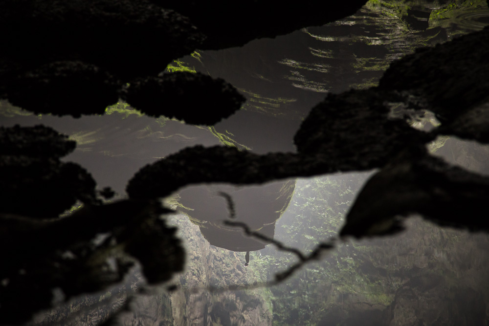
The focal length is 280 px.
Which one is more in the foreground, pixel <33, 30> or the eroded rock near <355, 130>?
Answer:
The eroded rock near <355, 130>.
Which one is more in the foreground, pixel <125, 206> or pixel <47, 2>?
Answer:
Pixel <125, 206>.
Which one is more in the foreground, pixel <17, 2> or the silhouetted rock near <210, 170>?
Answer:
The silhouetted rock near <210, 170>.
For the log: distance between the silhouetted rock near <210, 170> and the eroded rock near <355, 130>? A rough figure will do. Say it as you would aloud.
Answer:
Seventy centimetres.
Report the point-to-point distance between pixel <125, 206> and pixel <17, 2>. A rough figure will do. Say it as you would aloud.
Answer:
One hundred thirty-four centimetres.
